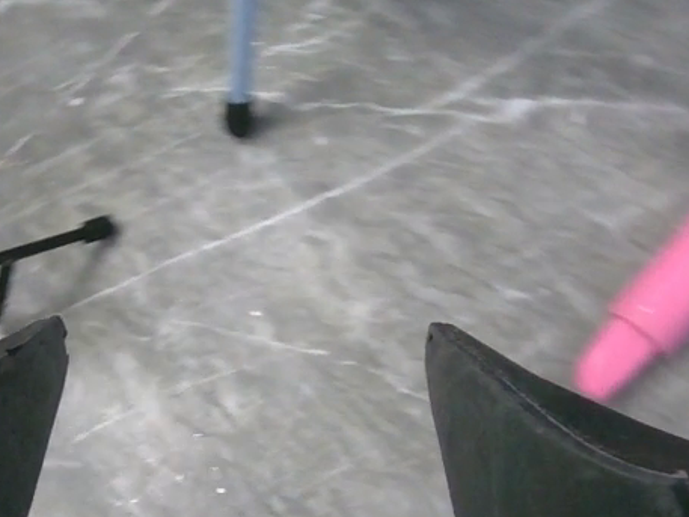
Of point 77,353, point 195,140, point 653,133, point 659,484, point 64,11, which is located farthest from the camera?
point 64,11

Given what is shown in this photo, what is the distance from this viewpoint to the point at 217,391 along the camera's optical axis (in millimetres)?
356

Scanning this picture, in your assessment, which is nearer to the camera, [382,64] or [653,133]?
[653,133]

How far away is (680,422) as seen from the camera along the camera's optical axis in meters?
0.315

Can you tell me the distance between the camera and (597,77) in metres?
0.367

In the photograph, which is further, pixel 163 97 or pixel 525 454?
pixel 163 97

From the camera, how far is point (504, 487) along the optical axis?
0.103m

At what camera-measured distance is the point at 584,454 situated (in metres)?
0.079

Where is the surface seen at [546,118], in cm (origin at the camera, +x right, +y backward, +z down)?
(10.7, -36.6, -7.5)

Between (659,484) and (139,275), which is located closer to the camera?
(659,484)

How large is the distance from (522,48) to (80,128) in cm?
28.1

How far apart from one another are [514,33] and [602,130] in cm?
7.5

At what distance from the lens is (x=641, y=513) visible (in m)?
0.067

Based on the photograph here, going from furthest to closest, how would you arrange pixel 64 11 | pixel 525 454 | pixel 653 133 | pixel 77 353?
1. pixel 64 11
2. pixel 77 353
3. pixel 653 133
4. pixel 525 454

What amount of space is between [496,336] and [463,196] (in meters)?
0.077

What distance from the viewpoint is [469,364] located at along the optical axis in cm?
12.0

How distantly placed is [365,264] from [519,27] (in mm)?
161

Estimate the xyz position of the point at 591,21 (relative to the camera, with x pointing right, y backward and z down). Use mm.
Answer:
(134, -376, -130)

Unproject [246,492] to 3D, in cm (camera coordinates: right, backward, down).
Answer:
(-5.2, -33.9, 12.2)

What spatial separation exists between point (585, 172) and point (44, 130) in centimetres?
34.0

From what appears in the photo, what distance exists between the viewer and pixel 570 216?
0.349m

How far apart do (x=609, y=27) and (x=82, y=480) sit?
386mm

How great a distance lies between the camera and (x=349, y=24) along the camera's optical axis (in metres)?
0.405
